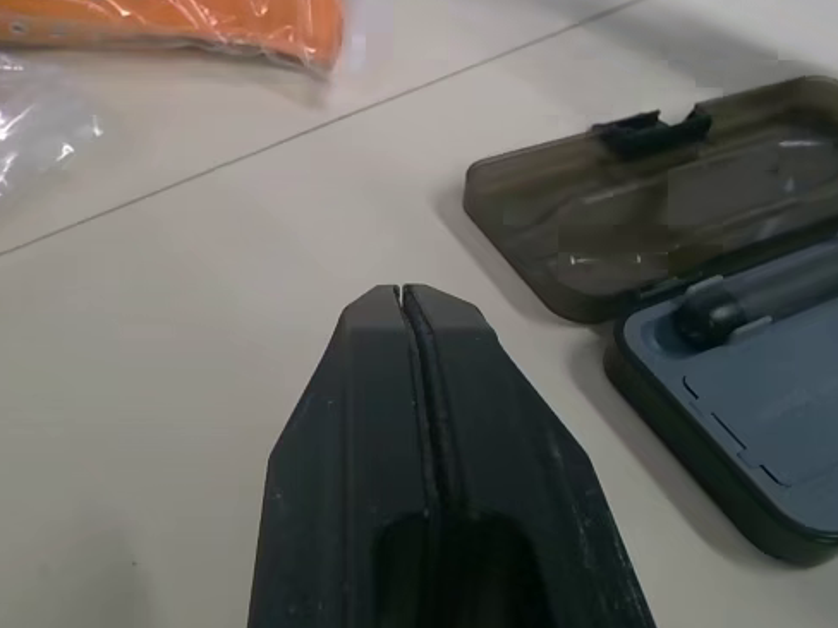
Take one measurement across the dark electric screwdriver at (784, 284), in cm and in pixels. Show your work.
Physical span ≈ 1.7 cm
Edges: (775, 262), (796, 313)
Span in the image = sqrt((796 - 775)^2 + (313 - 262)^2) = 55 px
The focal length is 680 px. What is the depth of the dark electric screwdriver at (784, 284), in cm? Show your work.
Distance = focal length * physical span / span in the image = 680 * 1.7 / 55 = 21.0 cm
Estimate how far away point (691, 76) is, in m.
0.33
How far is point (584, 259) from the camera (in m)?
0.23
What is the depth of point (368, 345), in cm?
7.6
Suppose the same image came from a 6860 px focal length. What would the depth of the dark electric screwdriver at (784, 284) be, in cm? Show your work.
Distance = focal length * physical span / span in the image = 6860 * 1.7 / 55 = 212.0 cm
